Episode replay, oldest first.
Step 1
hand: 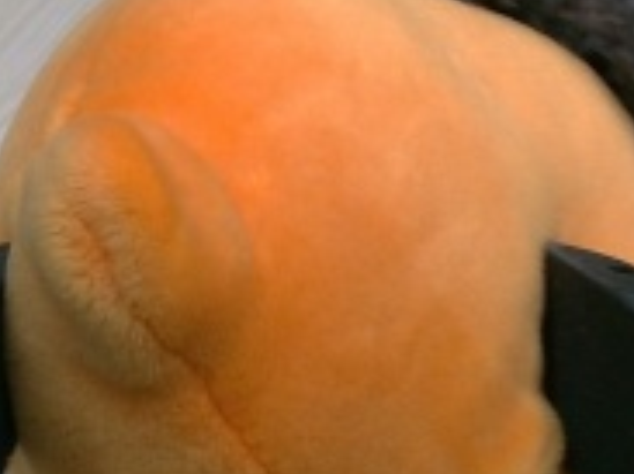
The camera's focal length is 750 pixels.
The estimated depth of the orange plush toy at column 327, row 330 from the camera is 8 cm.
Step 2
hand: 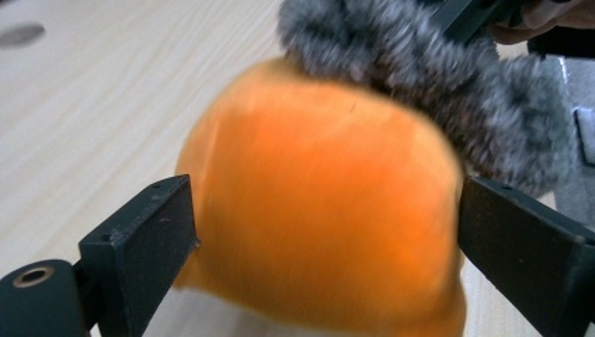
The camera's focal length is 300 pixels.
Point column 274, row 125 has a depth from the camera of 10 cm.
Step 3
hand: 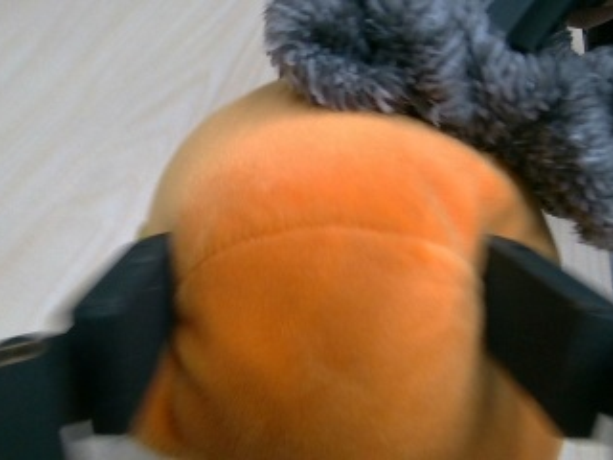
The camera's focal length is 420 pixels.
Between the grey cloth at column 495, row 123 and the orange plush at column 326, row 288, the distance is 6 cm.
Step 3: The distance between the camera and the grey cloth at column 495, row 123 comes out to 10 cm.
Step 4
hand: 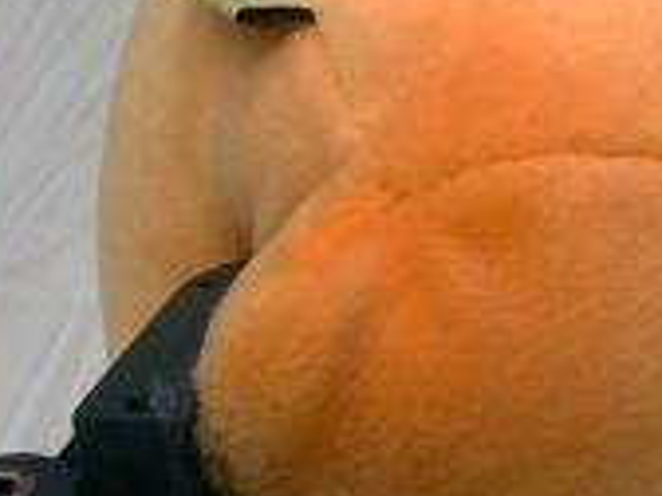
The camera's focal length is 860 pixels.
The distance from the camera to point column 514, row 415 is 7 cm.
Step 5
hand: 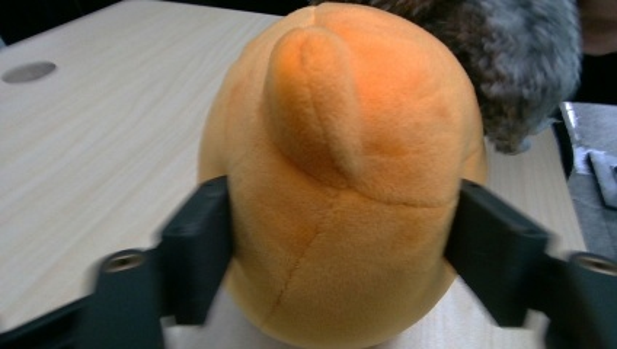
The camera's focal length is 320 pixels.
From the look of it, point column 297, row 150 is 7 cm from the camera.
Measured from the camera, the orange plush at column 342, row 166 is 7 cm away.
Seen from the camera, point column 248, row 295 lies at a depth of 9 cm.
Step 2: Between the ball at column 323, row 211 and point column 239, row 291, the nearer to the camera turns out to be the ball at column 323, row 211.
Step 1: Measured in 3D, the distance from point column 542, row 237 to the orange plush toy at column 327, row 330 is 3 cm.
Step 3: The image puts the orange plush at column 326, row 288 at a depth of 8 cm.
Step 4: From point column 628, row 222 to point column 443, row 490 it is 3 cm.
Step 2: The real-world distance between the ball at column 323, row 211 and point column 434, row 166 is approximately 4 cm.
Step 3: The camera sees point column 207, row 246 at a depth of 8 cm.
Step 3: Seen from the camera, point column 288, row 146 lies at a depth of 9 cm.
